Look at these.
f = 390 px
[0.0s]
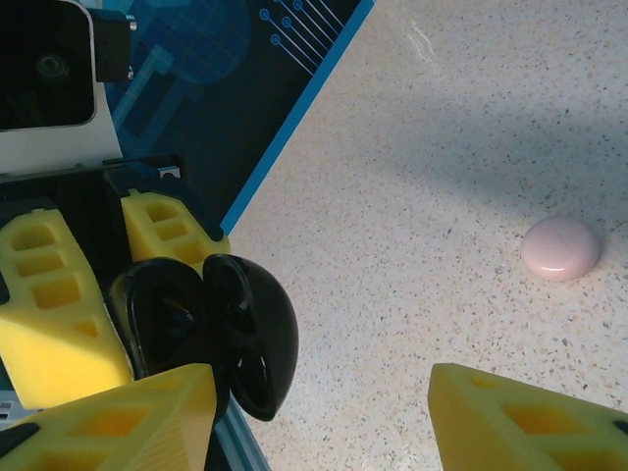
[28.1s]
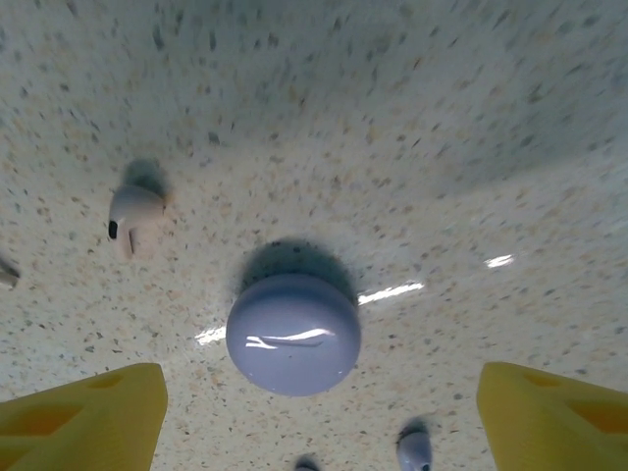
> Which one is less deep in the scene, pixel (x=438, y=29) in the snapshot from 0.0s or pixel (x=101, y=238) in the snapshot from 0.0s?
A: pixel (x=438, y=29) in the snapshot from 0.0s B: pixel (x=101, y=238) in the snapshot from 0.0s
B
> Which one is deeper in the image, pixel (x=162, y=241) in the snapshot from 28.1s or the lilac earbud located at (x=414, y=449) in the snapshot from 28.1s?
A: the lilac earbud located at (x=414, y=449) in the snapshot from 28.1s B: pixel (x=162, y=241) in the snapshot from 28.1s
A
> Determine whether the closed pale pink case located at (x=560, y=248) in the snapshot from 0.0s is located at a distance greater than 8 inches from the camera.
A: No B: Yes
B
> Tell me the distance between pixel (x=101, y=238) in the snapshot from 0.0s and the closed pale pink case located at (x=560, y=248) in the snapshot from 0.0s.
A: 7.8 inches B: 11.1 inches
B
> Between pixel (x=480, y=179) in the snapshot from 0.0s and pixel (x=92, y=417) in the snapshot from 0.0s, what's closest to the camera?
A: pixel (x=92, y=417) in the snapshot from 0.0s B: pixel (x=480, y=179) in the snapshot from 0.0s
A
